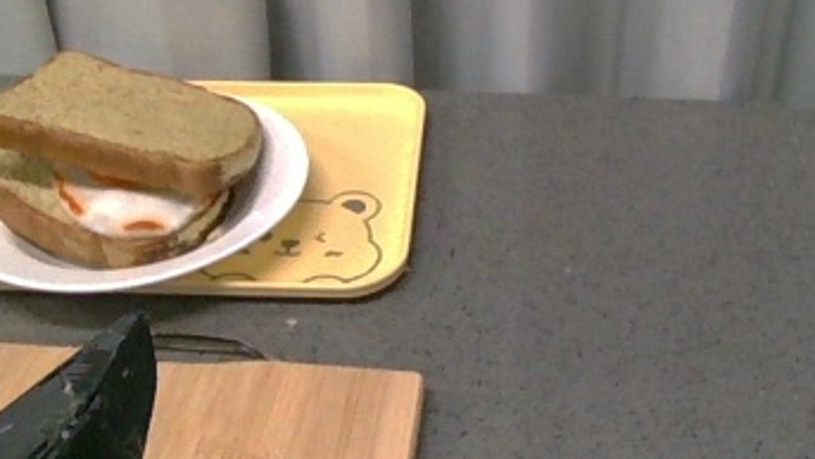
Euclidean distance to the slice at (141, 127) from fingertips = 449 mm
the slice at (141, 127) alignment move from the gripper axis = 175 mm left, then 188 mm down
